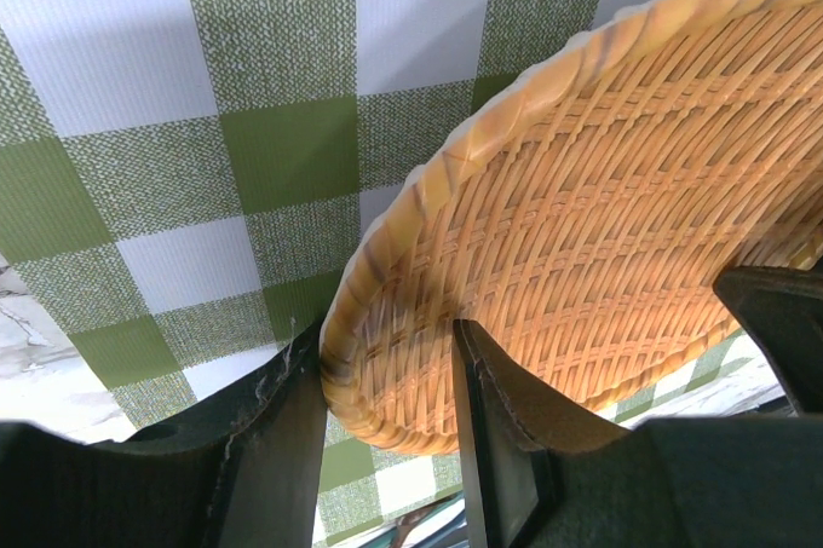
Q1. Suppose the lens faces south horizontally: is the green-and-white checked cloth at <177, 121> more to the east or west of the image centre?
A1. east

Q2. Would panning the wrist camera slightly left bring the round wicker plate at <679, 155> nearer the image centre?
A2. no

